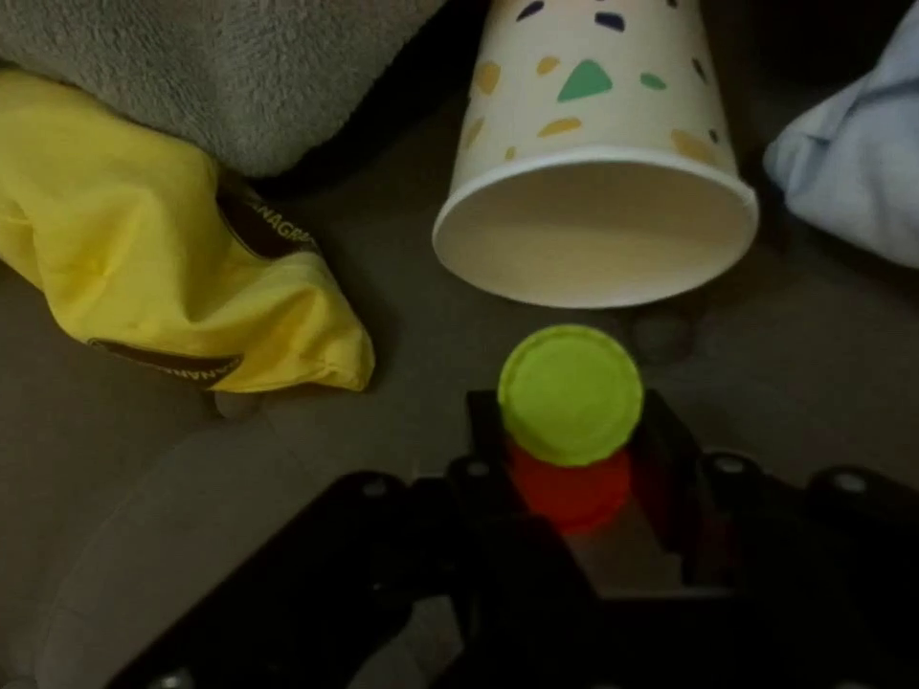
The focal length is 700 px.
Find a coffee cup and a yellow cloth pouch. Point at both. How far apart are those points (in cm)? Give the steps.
Coffee cup: pixel (588, 106), depth ≈ 17.8 cm
Yellow cloth pouch: pixel (138, 220), depth ≈ 21.5 cm
Gap in the image plane ≈ 13.2 cm
Depth gap = 21.5 - 17.8 = 3.7 cm
Distance = sqrt(gap in the image plane^2 + depth gap^2) = sqrt(13.2^2 + 3.7^2) = 13.7 cm
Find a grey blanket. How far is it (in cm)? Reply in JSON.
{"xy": [235, 56], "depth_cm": 20.8}
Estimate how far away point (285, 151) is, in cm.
24.0
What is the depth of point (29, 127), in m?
0.221
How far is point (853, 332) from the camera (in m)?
0.221
